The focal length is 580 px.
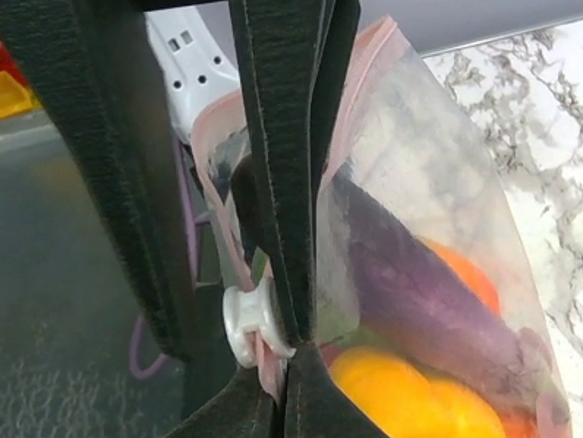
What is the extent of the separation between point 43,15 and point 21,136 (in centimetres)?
83.4

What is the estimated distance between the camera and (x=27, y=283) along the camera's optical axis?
62.9 centimetres

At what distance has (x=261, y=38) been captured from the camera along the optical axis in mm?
82

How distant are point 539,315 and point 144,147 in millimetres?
393

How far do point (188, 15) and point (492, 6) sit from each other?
0.43 m

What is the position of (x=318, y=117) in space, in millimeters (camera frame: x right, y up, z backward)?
(5, 20, -116)

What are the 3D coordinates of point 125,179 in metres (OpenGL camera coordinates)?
(-0.025, 0.006, -0.089)

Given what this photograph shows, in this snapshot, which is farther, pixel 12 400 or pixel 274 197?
pixel 12 400

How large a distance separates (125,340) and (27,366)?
0.10 m

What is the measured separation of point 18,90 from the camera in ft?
6.89

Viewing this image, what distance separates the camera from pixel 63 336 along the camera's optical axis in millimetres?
561

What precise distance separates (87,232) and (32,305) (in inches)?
3.94

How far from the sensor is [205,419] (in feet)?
0.29

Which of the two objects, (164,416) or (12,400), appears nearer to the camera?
(164,416)

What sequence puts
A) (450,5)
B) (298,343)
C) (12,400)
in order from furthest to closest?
(450,5)
(12,400)
(298,343)

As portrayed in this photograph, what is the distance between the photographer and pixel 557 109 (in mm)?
565

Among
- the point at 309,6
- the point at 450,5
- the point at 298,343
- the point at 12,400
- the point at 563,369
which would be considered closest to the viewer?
the point at 309,6

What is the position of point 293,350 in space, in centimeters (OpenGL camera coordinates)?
(0.0, -2.7, -11.6)

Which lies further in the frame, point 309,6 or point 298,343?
point 298,343

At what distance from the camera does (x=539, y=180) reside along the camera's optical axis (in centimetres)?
51.3

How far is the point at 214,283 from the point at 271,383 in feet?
1.47

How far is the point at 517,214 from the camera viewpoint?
49.5cm

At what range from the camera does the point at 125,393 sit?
0.49 metres
